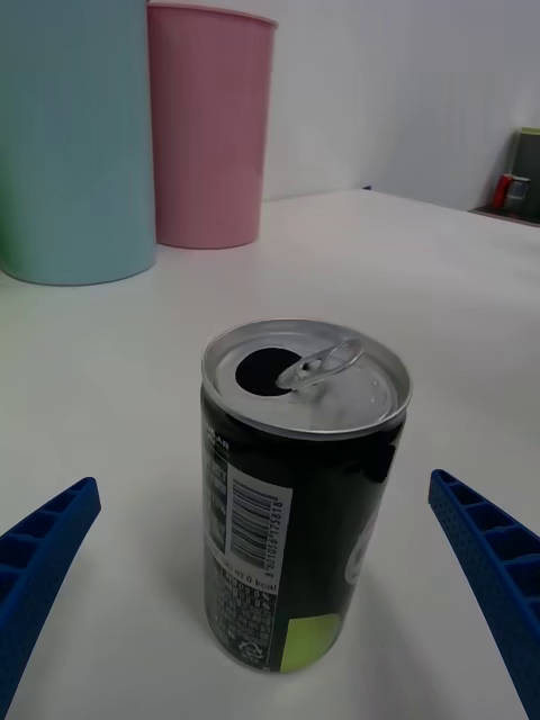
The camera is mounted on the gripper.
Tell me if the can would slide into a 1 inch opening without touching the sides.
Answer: Nope.
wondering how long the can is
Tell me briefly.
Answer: I'd put the can at 4.4 inches.
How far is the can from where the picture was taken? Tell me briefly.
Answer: It's roughly 3.8 inches from the lens.
